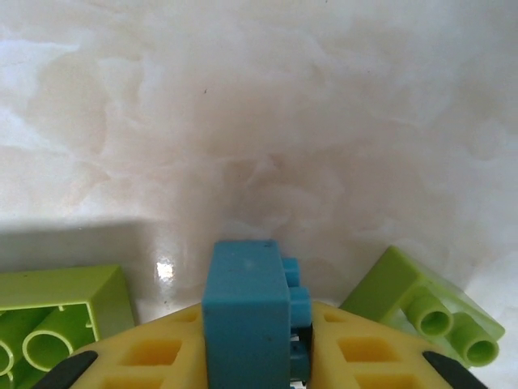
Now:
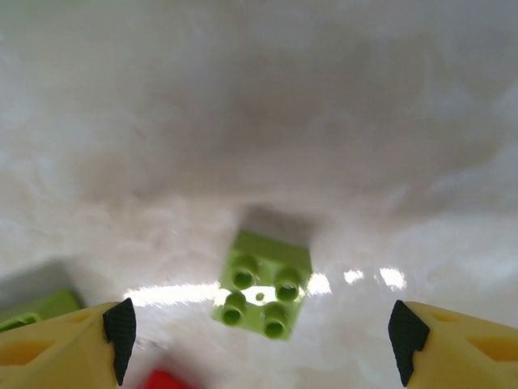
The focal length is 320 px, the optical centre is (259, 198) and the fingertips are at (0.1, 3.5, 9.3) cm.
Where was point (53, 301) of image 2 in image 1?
[108, 286]
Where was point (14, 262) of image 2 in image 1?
[42, 207]
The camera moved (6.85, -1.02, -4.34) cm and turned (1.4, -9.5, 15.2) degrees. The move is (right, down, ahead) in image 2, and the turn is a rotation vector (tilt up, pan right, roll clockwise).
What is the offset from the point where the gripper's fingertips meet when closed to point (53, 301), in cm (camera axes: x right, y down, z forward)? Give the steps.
Match in image 1: (108, 286)
Lens distortion: small
Corrected for the turn = (108, 286) rotated by (-1.4, 9.5, -15.2) degrees = (194, 317)
Disparity in x = 194 - 53 = 141 px
Pixels from centre = 194 - 259 = -65 px
Depth = (focal length * move right - pixels from centre * move ahead) / disparity = (320 * 6.85 - (-65) * (-4.34)) / 141 = (2192 - 282.1) / 141 = 1909.9 / 141 = 13.5 cm
Right of the camera = (x - centre x) * depth / focal length = (53 - 259) * 13.5 / 320 = -8.7 cm
Down from the camera = (y - centre y) * depth / focal length = (301 - 198) * 13.5 / 320 = 4.3 cm
From the fingertips = (right, down, depth) - fingertips = (-8.7, 4.3, 13.5) - (0.1, 3.5, 9.3) = (-8.8, 0.8, 4.2) cm
Is that point where the fingertips would close? no
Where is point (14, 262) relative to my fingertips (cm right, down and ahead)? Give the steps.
Match in image 1: (42, 207)
Lens distortion: small
Corrected for the turn = (42, 207) rotated by (-1.4, 9.5, -15.2) degrees = (121, 259)
Disparity in x = 121 - 14 = 107 px
Pixels from centre = 121 - 259 = -138 px
Depth = (focal length * move right - pixels from centre * move ahead) / disparity = (320 * 6.85 - (-138) * (-4.34)) / 107 = (2192 - 598.92) / 107 = 1593.08 / 107 = 14.9 cm
Right of the camera ~ -11.6 cm
Down from the camera ~ 3.0 cm
From the fingertips = (right, down, depth) - fingertips = (-11.6, 3.0, 14.9) - (0.1, 3.5, 9.3) = (-11.7, -0.5, 5.6) cm
Is that point where the fingertips would close? no
